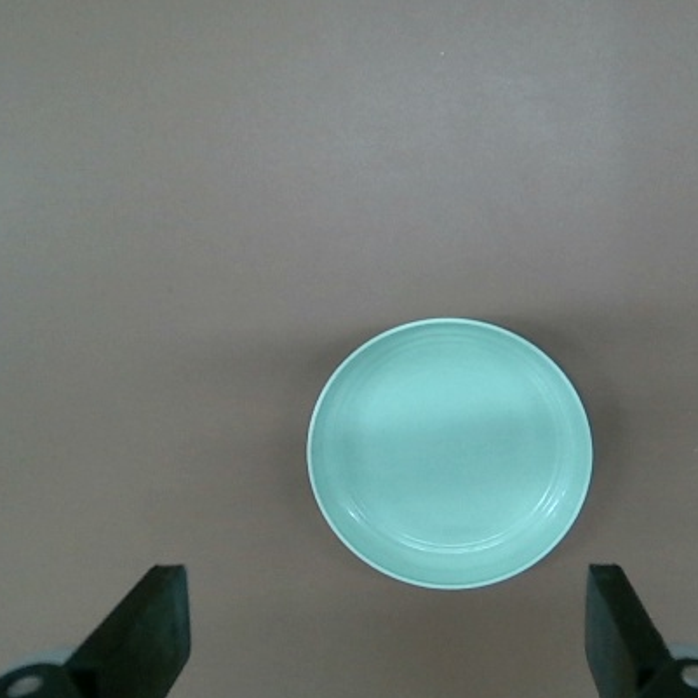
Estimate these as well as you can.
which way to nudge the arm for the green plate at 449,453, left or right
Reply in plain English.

In the photo, the green plate at 449,453 is found to the right of the gripper.

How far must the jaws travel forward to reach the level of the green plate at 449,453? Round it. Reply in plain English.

The approach depth from the fingertips to the green plate at 449,453 is about 32 cm.

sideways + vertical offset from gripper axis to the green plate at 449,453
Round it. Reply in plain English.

Aligning the claw with the green plate at 449,453 in the tool frame takes 2 cm to the right and 6 cm down.

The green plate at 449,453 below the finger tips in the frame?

No.

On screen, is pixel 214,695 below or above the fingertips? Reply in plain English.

In the photo, pixel 214,695 is below the fingertips.

